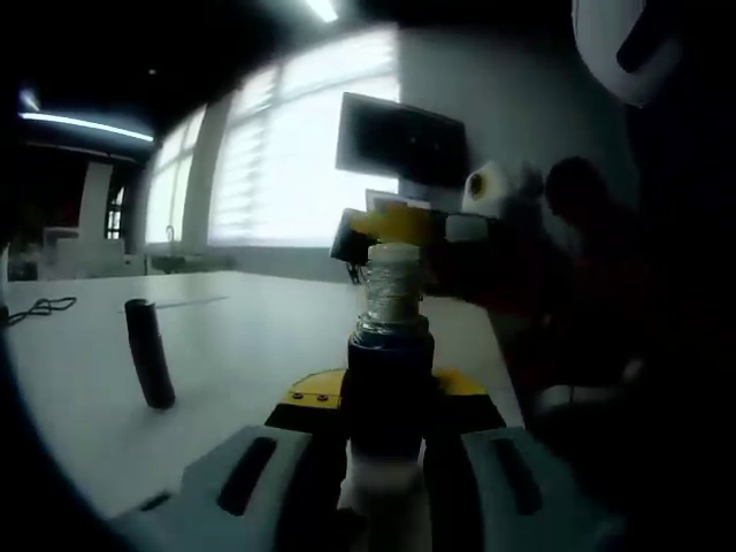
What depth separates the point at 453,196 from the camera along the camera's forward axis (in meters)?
1.117

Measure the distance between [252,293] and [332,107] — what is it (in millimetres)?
1349

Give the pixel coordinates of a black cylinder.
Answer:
[150, 351]

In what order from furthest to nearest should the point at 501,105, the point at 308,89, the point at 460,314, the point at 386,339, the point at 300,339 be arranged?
the point at 308,89 > the point at 501,105 > the point at 460,314 > the point at 300,339 > the point at 386,339

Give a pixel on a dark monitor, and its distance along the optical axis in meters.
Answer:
(403, 138), 0.942 meters

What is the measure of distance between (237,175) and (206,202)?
50.3 cm

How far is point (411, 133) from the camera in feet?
3.106

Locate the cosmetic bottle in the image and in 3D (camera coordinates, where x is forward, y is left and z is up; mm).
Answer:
(389,380), at (92, -5, -44)

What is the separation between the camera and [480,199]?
0.226 m

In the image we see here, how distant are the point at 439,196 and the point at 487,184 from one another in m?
0.989

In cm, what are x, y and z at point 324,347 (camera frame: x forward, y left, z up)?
(30.1, 6.8, -10.0)

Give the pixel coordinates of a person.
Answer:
(592, 242)

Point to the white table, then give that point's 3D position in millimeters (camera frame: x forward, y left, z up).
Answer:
(229, 328), at (319, 227, -89)

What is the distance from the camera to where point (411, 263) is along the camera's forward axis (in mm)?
95

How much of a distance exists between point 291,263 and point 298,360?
1303 mm

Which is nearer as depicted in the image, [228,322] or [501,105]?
[228,322]

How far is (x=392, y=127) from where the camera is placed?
918mm

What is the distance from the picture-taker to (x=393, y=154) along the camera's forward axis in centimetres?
95.0

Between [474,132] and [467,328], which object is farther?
[474,132]

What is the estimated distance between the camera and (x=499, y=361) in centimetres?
25.7

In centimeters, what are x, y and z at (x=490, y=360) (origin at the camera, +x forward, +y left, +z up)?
(26.4, -13.9, -11.1)

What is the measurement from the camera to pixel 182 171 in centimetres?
201.3
